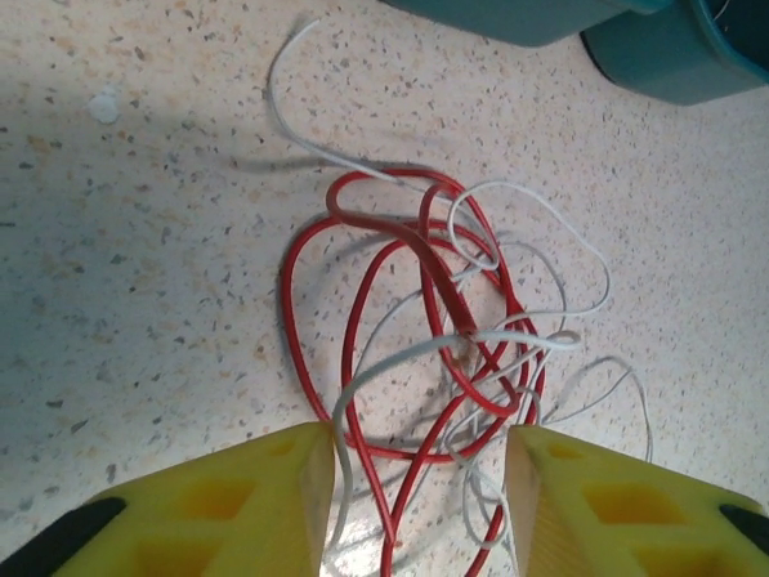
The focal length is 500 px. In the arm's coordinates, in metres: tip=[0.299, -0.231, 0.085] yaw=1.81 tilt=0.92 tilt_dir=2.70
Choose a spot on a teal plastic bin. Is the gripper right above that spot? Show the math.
Teal plastic bin: pixel (531, 3)
Spot straight below the gripper: (264, 419)
Error right in the picture: about 0.076 m
Error up in the picture: about 0.149 m
Picture right, in the arm's axes = (cos(yaw), sin(yaw)) = (cos(1.81), sin(1.81)) = (-0.237, 0.972)
Picture up, in the arm's axes = (-sin(yaw), cos(yaw)) = (-0.972, -0.237)
Move = error right * picture right + error up * picture up = 0.076 * (-0.237, 0.972) + 0.149 * (-0.972, -0.237) = (-0.163, 0.039) m
Target = tip + move = (0.299, -0.231) + (-0.163, 0.039) = (0.136, -0.192) m
Length of the move = sqrt((-0.163)^2 + 0.039^2) = 0.168 m
Lined up (within 0.02 m)? 0.168 >= 0.02, so no
